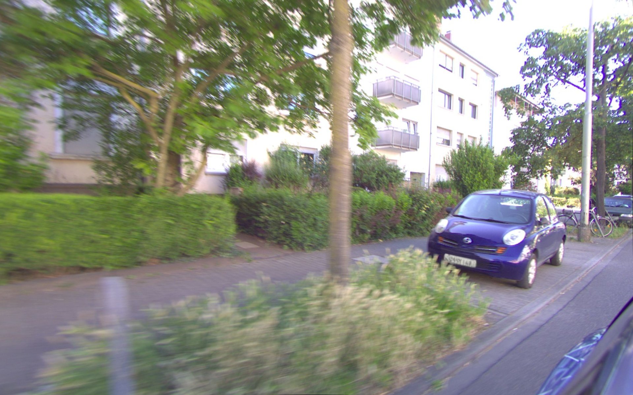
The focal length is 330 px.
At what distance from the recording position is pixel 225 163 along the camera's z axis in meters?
13.2

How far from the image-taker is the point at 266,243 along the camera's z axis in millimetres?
7130

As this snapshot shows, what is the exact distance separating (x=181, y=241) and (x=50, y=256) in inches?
64.5

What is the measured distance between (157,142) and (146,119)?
97 centimetres

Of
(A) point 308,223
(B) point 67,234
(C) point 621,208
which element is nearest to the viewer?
(B) point 67,234

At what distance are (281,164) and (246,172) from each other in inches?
64.4

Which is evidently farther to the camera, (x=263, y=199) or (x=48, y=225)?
(x=263, y=199)

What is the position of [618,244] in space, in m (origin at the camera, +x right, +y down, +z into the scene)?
(9.20, 1.46, 9.82)

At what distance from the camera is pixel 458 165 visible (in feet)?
42.5

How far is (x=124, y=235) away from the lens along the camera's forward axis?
184 inches

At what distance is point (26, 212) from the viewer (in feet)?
13.0

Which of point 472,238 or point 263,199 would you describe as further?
point 263,199

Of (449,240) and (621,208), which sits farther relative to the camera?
(621,208)

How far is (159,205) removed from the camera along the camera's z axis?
193 inches

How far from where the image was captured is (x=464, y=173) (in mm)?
12736

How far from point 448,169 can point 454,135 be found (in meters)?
14.3

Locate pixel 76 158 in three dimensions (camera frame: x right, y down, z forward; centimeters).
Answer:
(-716, -102, 992)

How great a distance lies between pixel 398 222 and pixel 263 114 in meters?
5.57

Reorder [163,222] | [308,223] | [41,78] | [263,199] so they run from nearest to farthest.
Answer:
[41,78], [163,222], [308,223], [263,199]

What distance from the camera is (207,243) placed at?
5603 millimetres

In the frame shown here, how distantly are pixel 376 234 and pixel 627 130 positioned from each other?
13063 mm

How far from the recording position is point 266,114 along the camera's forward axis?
16.7ft

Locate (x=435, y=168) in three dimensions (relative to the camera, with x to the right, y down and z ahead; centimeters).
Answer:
(902, -177, 2408)
